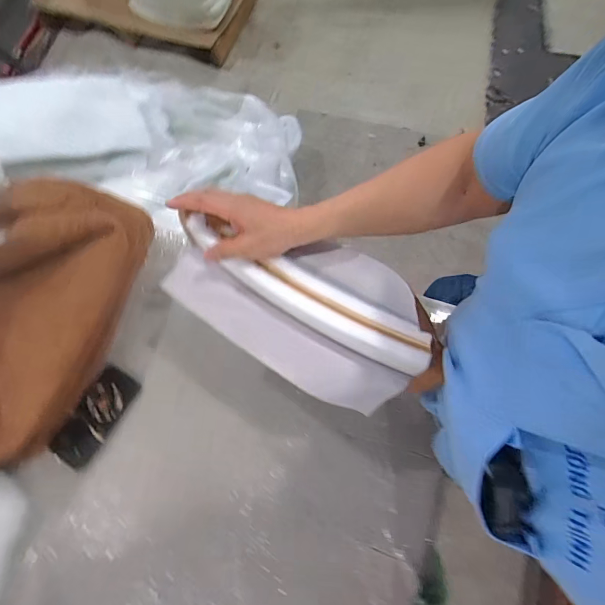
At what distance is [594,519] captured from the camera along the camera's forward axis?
0.219 meters

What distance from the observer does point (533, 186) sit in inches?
11.77

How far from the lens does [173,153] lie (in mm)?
1305

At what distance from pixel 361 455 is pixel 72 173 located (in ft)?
3.577

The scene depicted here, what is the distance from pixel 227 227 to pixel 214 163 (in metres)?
0.802

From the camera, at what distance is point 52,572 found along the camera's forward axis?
58.6 centimetres

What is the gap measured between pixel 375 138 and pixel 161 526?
1.567 m

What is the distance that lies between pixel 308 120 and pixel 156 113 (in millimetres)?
646

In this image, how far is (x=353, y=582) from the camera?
57.1 cm

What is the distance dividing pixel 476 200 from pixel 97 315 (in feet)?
1.963

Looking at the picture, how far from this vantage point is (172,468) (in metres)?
0.628

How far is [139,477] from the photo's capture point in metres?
0.624

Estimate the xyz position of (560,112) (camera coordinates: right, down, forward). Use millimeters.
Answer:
(195, -143, 284)

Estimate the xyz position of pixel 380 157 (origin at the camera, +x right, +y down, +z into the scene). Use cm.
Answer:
(33.2, -62.0, 160.9)

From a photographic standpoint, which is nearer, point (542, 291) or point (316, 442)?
point (542, 291)

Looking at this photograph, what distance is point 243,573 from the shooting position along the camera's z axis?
22.88 inches

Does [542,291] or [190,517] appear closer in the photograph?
[542,291]

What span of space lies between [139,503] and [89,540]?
0.304 feet

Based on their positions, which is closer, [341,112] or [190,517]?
[190,517]

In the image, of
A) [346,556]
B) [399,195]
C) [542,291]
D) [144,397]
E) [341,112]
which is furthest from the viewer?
[341,112]

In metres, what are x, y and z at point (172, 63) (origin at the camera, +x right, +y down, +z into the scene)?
(-0.617, -1.135, 1.792)

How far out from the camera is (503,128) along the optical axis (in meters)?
0.366

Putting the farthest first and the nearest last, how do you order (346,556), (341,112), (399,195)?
(341,112), (346,556), (399,195)
